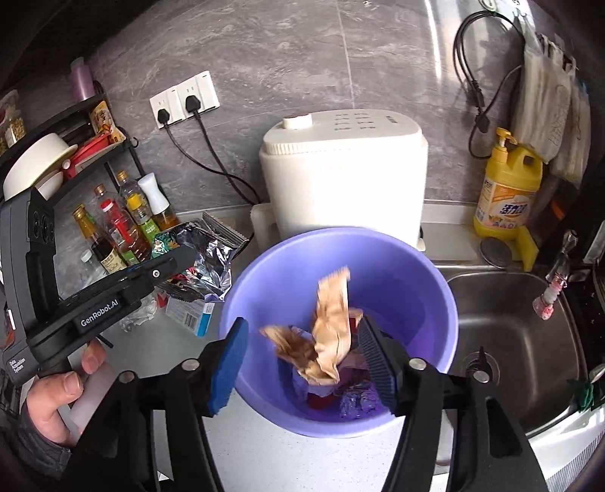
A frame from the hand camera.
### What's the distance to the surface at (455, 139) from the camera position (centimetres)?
33.1 centimetres

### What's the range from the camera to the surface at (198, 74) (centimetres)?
31.1 centimetres

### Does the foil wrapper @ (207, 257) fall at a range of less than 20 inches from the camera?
Yep

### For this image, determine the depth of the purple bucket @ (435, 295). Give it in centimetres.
17.4 centimetres

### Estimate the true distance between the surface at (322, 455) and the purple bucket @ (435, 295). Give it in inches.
8.9 inches

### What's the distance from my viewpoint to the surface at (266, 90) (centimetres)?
34.1 centimetres

